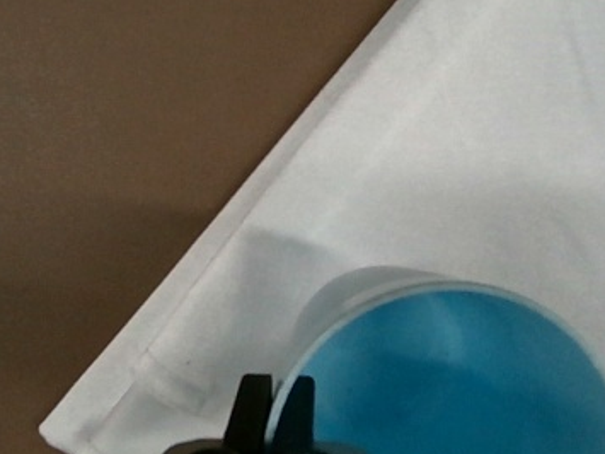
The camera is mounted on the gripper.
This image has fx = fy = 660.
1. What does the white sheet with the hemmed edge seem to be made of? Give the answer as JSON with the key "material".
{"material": "fabric"}
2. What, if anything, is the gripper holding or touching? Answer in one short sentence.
The gripper's fingers are on either side of the rim of a blue cup or bowl.
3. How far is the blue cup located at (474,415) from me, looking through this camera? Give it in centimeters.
20 centimeters.
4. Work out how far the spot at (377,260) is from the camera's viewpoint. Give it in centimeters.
25 centimeters.
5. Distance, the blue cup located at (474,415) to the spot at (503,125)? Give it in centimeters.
11 centimeters.
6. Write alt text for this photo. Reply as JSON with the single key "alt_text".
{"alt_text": "Wrist-camera view of dark gripper fingers at the rim of a round container with a blue interior, on a white cloth over a brown surface."}
